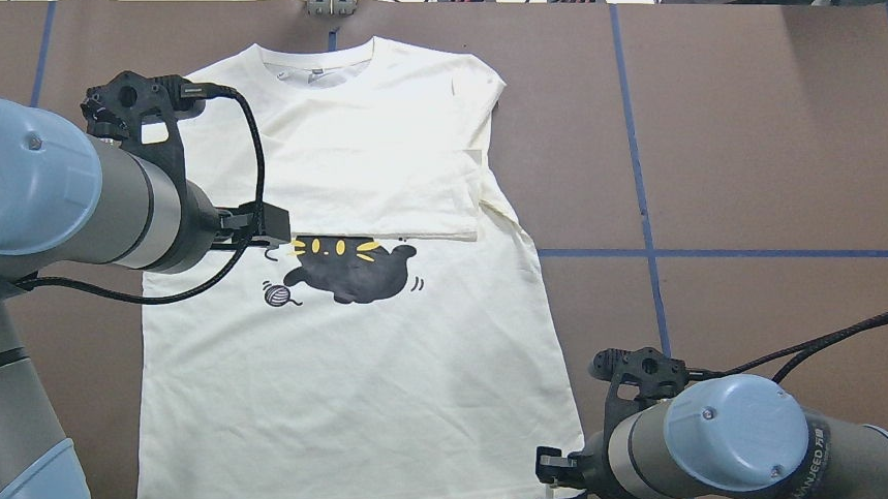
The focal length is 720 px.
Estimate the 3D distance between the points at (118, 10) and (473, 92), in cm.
52.1
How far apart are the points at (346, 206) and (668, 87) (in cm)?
48.0
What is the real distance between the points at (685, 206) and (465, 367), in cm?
37.1
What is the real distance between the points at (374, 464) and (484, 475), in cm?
12.1
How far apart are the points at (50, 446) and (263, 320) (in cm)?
45.3
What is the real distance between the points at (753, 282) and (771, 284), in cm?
2.4
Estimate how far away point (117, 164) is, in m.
0.41
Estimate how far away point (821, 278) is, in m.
0.90
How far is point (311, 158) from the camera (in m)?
0.94
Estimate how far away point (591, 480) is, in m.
0.65
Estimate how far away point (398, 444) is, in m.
0.81
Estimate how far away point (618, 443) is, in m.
0.59
